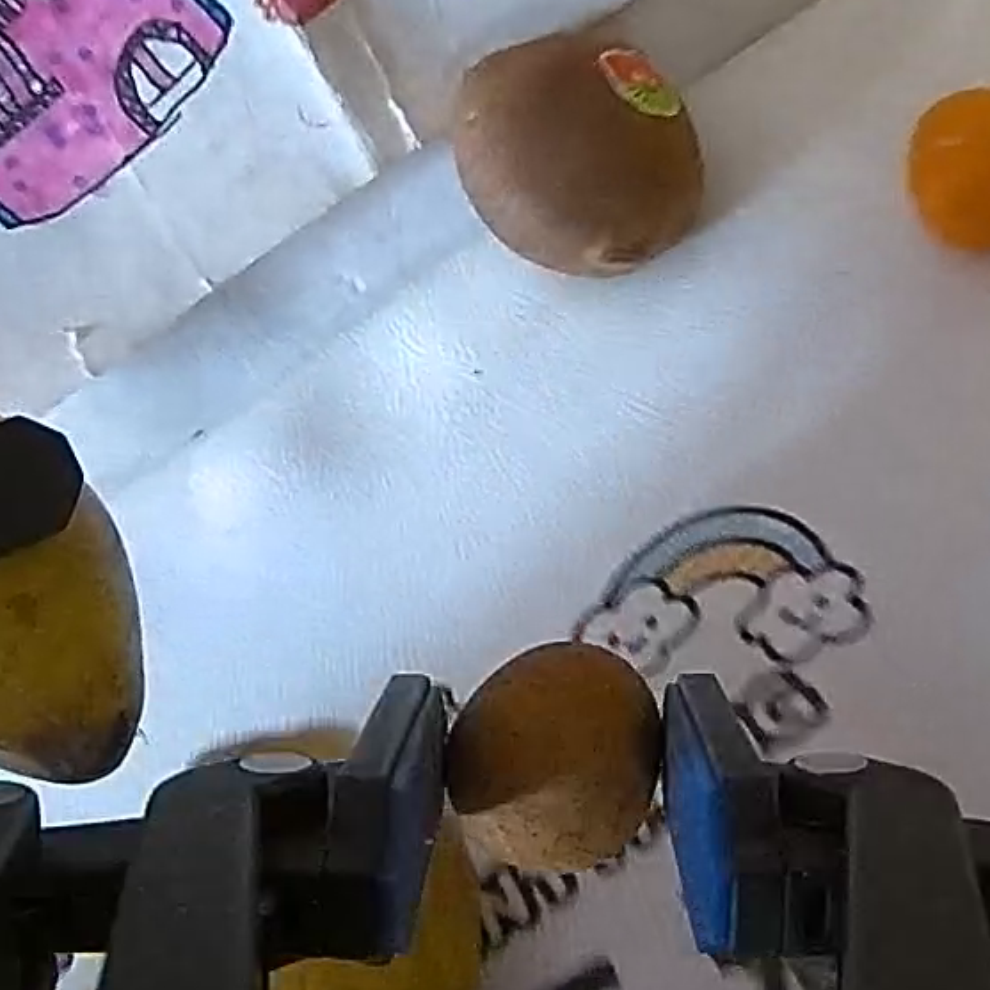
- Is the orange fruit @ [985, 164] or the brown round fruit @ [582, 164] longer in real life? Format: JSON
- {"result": "brown round fruit"}
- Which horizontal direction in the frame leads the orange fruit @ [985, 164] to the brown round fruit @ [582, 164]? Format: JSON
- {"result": "left"}
